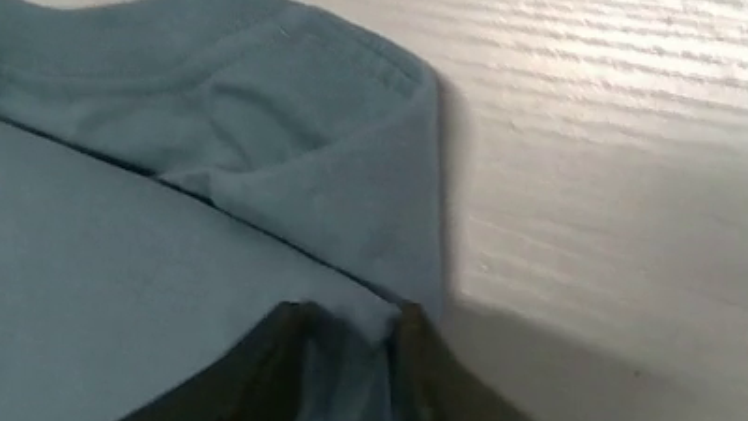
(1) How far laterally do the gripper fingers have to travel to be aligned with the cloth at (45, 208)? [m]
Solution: left 0.086 metres
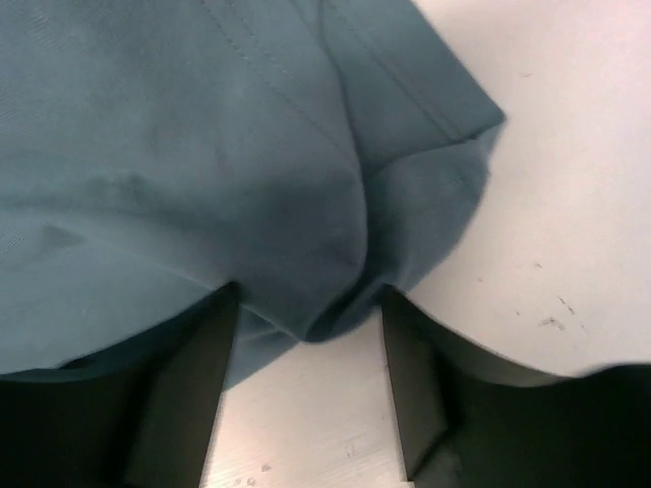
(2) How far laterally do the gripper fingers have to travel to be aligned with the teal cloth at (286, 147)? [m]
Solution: left 0.009 metres
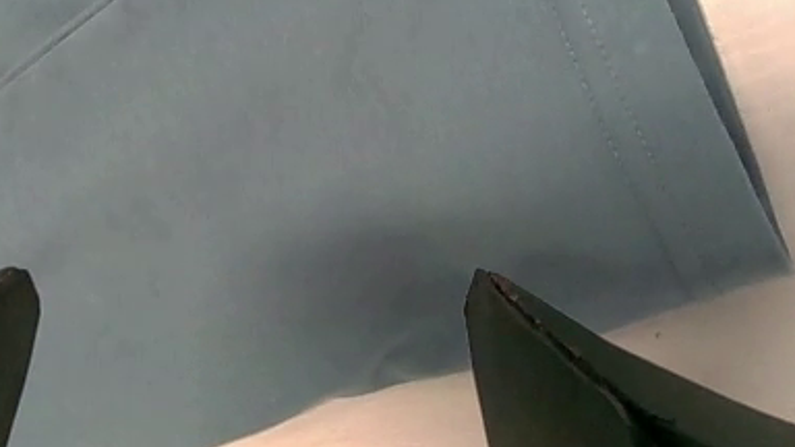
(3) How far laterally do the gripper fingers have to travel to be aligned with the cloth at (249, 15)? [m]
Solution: left 0.004 metres
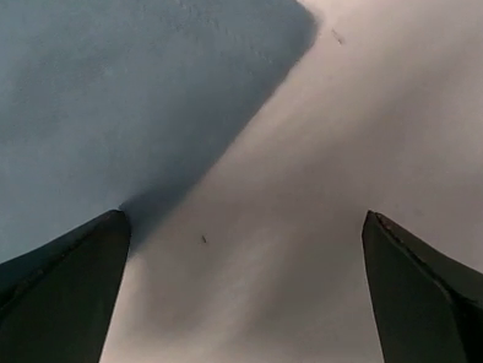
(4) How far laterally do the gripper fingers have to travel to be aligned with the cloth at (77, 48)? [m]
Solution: left 0.048 metres
